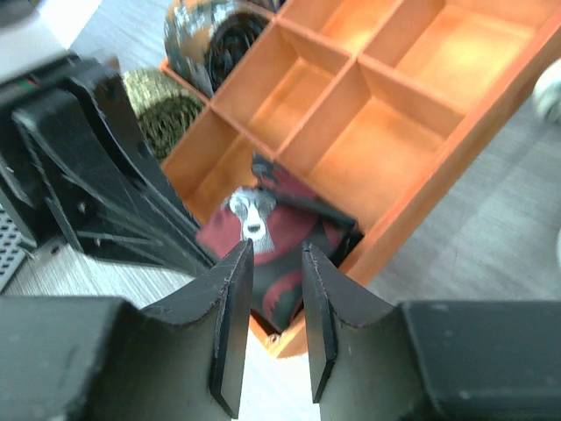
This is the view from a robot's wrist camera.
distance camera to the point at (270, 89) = 297 mm
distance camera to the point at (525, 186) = 199 mm
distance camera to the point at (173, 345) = 48 mm
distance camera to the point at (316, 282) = 98 mm
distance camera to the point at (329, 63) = 262 mm
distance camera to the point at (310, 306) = 103 mm
